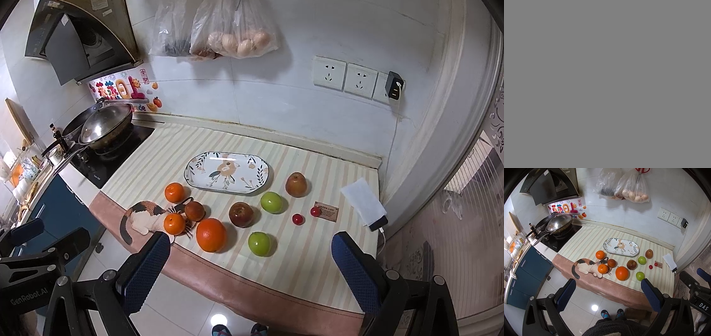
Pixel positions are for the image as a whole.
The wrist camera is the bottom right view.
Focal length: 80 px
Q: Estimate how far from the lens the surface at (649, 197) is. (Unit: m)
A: Depth: 0.357 m.
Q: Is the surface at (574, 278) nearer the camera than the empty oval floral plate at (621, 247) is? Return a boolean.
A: true
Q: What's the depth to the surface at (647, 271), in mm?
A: 498 mm or so.
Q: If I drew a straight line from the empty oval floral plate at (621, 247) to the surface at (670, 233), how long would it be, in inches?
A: roughly 18.3 in
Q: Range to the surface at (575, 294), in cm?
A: 109.2 cm or so.
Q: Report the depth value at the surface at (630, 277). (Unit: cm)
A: It's 48.0 cm away.
